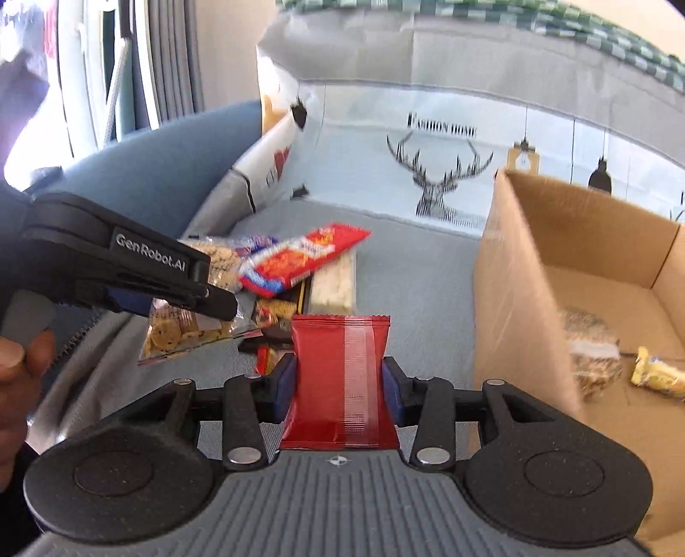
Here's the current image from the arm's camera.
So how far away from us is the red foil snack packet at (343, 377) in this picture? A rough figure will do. 0.13 m
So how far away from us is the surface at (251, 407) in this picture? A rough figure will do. 0.08 m
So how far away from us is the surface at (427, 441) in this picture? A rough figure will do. 0.06 m
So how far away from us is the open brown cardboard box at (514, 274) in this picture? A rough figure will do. 0.18 m
